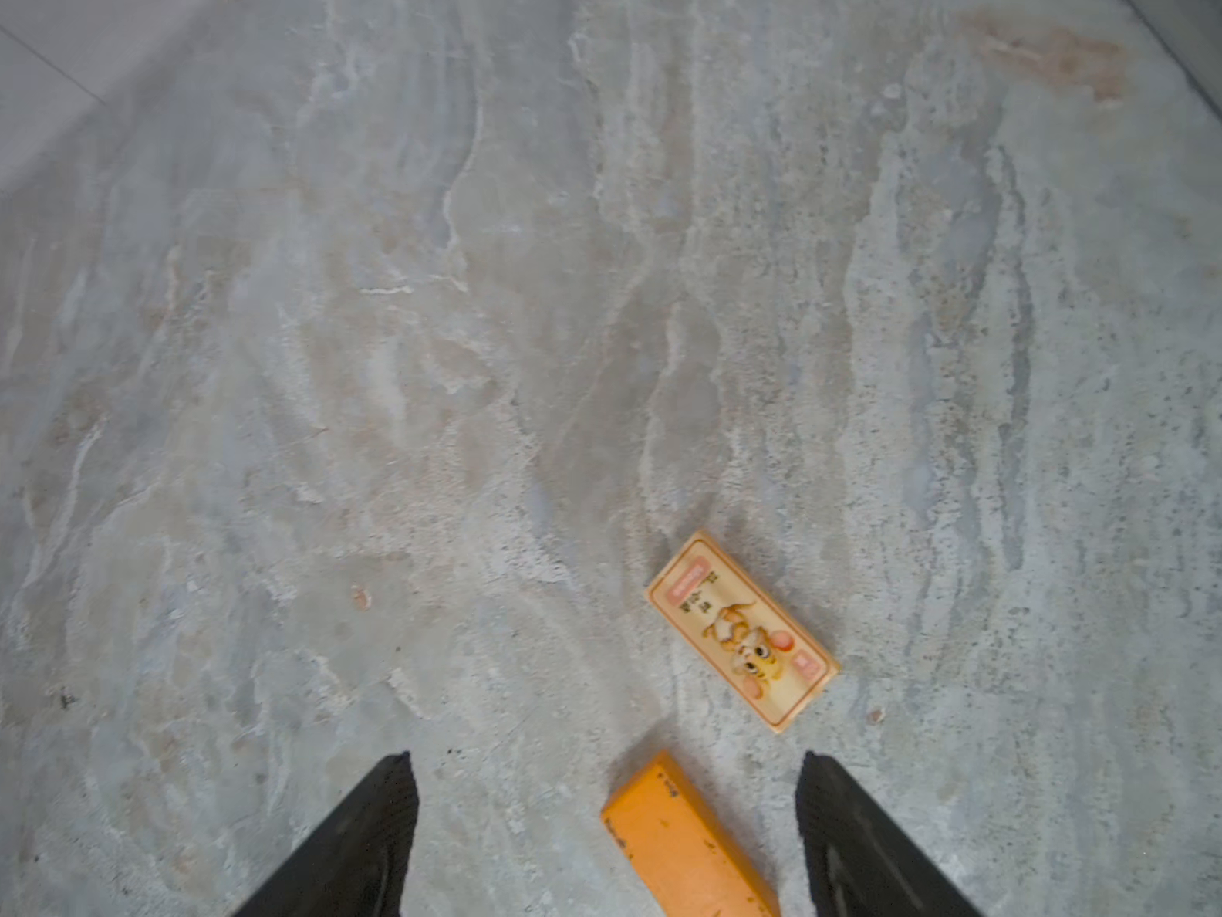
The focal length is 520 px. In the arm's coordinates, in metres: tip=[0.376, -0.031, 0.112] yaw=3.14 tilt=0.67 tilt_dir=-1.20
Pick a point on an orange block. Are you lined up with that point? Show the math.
Orange block: pixel (684, 854)
Spot straight below the gripper: (671, 679)
Offset right in the image ≈ 0.005 m
Offset up in the image ≈ -0.048 m
Image right, in the arm's axes = (cos(yaw), sin(yaw)) = (cos(3.14), sin(3.14)) = (-1.000, 0.002)
Image up, in the arm's axes = (-sin(yaw), cos(yaw)) = (-0.002, -1.000)
Move = offset right × image right + offset up × image up = 0.005 × (-1.000, 0.002) + (-0.048) × (-0.002, -1.000) = (-0.005, 0.048) m
Goal = tip + move = (0.376, -0.031) + (-0.005, 0.048) = (0.371, 0.017) m
Distance to move = √((-0.005)² + 0.048²) = 0.048 m
Lined up (within 0.02 m)? 0.048 ≥ 0.02, so no
